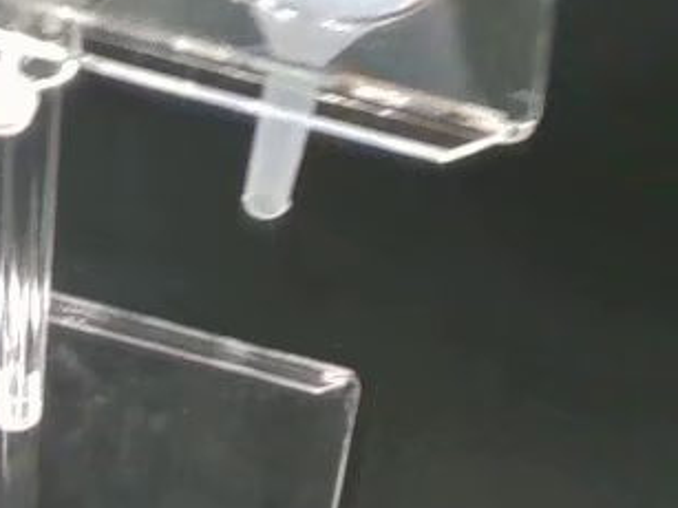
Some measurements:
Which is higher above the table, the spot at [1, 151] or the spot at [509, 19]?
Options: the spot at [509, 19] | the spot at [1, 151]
the spot at [509, 19]
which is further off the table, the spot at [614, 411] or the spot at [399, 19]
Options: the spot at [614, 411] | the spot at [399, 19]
the spot at [399, 19]
